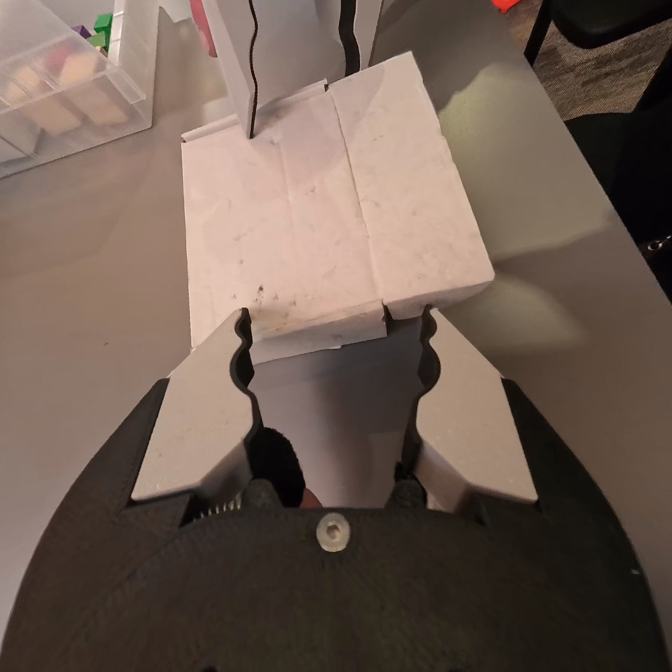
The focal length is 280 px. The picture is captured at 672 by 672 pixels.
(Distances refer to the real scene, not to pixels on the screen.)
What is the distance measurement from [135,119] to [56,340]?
0.217 metres

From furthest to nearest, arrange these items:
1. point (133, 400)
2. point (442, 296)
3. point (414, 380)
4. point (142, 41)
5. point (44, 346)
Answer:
point (142, 41), point (44, 346), point (133, 400), point (414, 380), point (442, 296)

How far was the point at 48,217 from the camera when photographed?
0.924 ft

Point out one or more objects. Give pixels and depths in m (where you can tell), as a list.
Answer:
- grey table (91,254): 0.257 m
- clear bin (65,91)
- white mailer box (291,225): 0.156 m

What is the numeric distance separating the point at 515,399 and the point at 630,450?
0.407 ft

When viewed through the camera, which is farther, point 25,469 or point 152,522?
point 25,469

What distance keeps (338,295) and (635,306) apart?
16.7 centimetres

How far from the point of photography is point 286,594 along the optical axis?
0.042 meters

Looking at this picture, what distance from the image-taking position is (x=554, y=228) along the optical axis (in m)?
0.177

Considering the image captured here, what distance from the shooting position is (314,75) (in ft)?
0.824

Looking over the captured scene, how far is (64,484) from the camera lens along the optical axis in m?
0.209

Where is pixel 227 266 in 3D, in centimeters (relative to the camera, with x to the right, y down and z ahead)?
(-6.1, -3.9, 15.9)

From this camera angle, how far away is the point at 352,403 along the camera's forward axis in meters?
0.179

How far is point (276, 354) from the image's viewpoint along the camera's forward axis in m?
0.178

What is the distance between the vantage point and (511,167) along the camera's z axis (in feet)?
0.631

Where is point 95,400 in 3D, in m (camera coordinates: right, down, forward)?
(-0.188, 0.050, 0.220)

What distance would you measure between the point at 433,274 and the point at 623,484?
0.143m

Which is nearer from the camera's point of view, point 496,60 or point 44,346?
point 496,60
